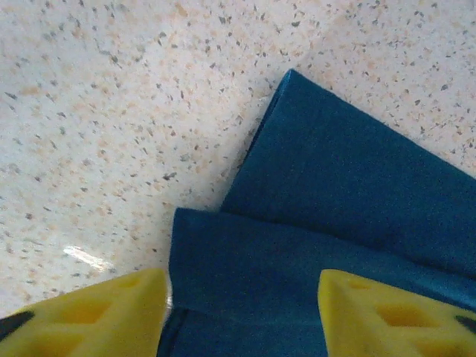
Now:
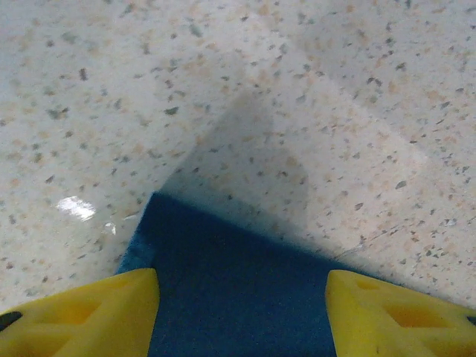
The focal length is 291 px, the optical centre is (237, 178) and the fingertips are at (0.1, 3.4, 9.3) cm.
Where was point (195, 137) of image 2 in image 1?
[310, 42]
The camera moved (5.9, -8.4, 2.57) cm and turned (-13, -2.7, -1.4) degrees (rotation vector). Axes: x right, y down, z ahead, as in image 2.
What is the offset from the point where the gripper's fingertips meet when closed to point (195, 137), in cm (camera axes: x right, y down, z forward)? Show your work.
In image 1: (310, 42)
Lens distortion: small
With the camera's turn undone = (310, 42) rotated by (13, 2.7, 1.4) degrees = (342, -50)
Disparity in y = -50 - 137 = -187 px
Pixels from centre = -50 - 178 = -228 px
Depth = (focal length * move down - pixels from centre * move ahead) / disparity = (291 * (-8.4) - (-228) * 2.57) / (-187) = (-2444.4 - (-585.96)) / (-187) = -1858.44 / (-187) = 9.9 cm
Right of the camera = (x - centre x) * depth / focal length = (195 - 237) * 9.9 / 291 = -1.4 cm
Down from the camera = (y - centre y) * depth / focal length = (137 - 178) * 9.9 / 291 = -1.4 cm
Offset = (right, down, depth) - fingertips = (-1.4, -1.4, 9.9) - (0.1, 3.4, 9.3) = (-1.5, -4.8, 0.6) cm
If I closed now, would that point be between the fingertips? no
